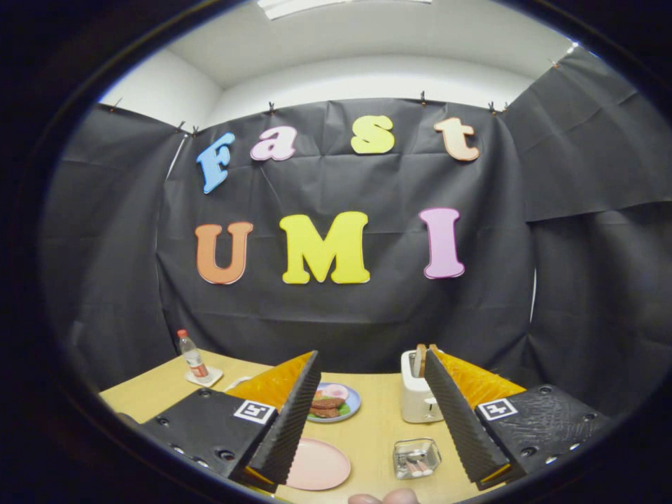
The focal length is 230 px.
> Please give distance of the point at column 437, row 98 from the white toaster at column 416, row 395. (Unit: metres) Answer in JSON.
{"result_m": 1.552}
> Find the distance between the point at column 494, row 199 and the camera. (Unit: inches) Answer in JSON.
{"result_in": 30.5}
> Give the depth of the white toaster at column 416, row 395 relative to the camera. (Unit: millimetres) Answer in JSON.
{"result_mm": 348}
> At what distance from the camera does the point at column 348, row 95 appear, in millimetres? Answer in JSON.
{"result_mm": 1005}
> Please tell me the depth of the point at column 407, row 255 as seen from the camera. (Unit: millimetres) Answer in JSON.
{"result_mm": 835}
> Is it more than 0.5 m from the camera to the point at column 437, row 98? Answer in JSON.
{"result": true}
